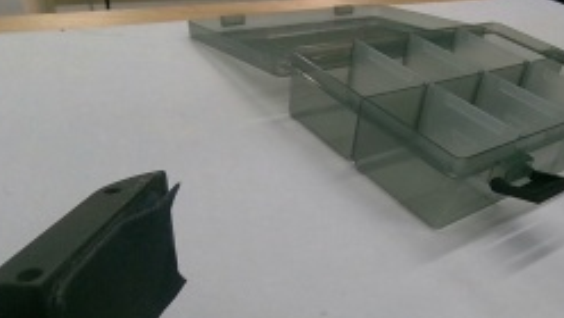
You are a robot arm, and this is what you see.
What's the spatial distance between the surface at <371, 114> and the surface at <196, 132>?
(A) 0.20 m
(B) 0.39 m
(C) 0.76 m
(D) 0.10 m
D

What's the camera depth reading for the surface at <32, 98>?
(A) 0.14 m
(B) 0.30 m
B

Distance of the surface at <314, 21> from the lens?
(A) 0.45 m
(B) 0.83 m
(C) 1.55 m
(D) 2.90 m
A

